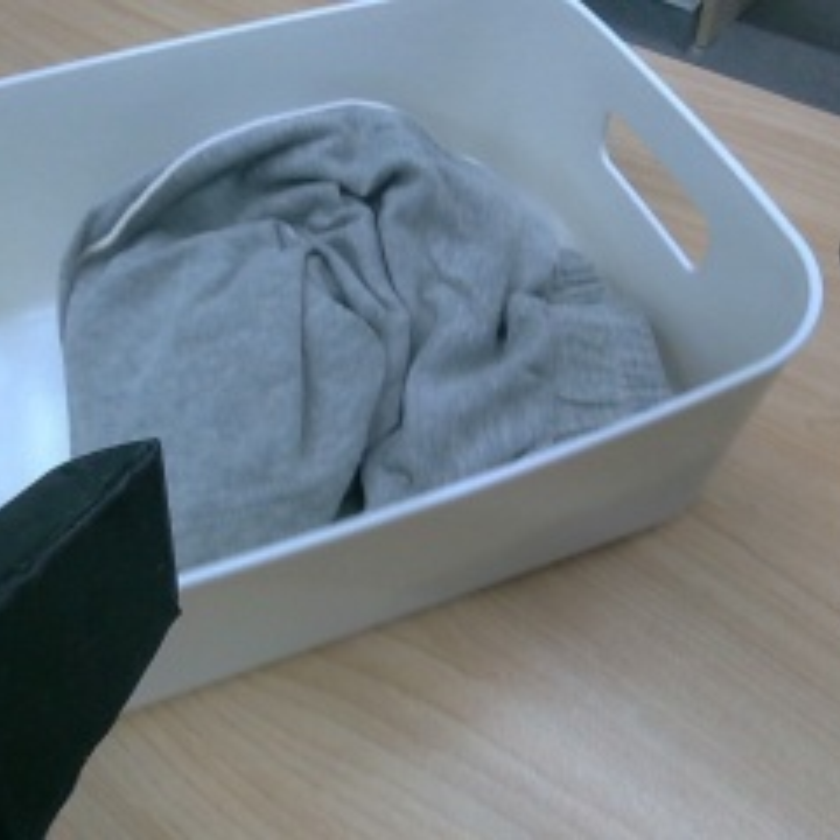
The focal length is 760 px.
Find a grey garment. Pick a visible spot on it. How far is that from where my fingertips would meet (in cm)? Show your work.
Where the fingertips would meet: pixel (509, 463), depth ≈ 11.2 cm
Grey garment: pixel (341, 323), depth ≈ 26.2 cm
Ahead = object depth − fingertip depth = 26.2 − 11.2 = 15.0 cm
Right of the fingertips ≈ -4.6 cm
Down from the fingertips ≈ -3.9 cm
Straight-line distance = √(ahead² + right² + down²) = √(15.0² + (-4.6)² + (-3.9)²) = 16.2 cm
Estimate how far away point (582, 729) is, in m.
0.221
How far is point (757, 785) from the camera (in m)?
0.211
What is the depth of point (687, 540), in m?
0.253
